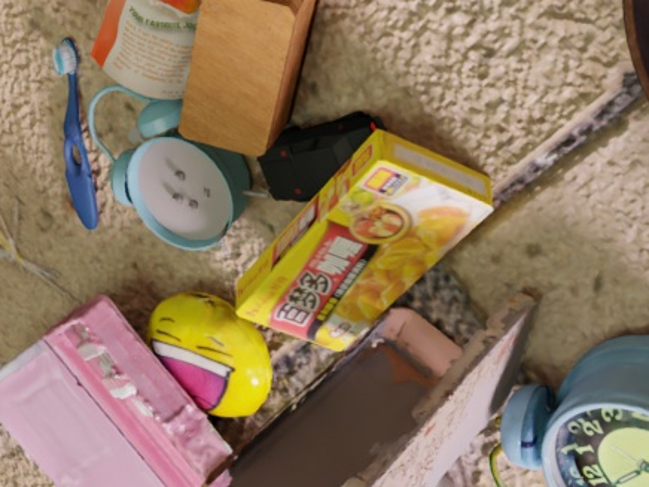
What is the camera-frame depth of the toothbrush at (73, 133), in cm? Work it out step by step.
Opposite edges: (61, 40), (88, 229)
Real span across the view ≈ 12.2 cm
Span in pixels = sqrt((88 - 61)^2 + (229 - 40)^2) = 191 px
Focal length ≈ 1370 px
Distance from the camera = focal length * real span / span in pixels = 1370 * 12.2 / 191 = 87.5 cm
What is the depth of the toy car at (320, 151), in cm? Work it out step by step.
Opposite edges: (273, 198), (361, 110)
Real span across the view ≈ 7.0 cm
Span in pixels = sqrt((361 - 273)^2 + (198 - 110)^2) = 124 px
Distance from the camera = focal length * real span / span in pixels = 1370 * 7.0 / 124 = 77.3 cm
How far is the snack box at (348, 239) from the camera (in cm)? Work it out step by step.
Opposite edges: (445, 156), (283, 333)
Real span across the view ≈ 13.5 cm
Span in pixels = sqrt((445 - 283)^2 + (333 - 156)^2) = 240 px
Distance from the camera = focal length * real span / span in pixels = 1370 * 13.5 / 240 = 77.1 cm
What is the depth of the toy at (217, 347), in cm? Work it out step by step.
Opposite edges: (168, 297), (260, 408)
Real span across the view ≈ 9.4 cm
Span in pixels = sqrt((260 - 168)^2 + (408 - 297)^2) = 144 px
Distance from the camera = focal length * real span / span in pixels = 1370 * 9.4 / 144 = 89.4 cm
